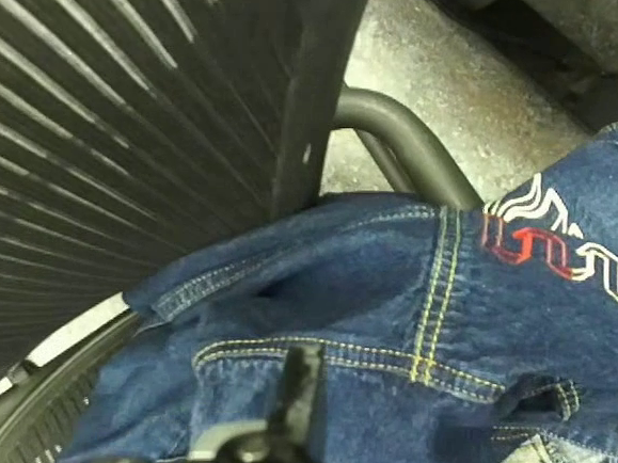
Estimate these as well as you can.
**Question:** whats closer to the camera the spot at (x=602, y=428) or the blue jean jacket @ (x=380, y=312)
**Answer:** Should be the blue jean jacket @ (x=380, y=312).

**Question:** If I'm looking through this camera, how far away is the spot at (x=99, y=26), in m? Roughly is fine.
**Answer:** It's 0.21 m away.

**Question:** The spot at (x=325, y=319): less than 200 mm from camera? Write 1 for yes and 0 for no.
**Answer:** 0

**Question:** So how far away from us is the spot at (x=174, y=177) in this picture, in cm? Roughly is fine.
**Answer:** It's 32 cm away.

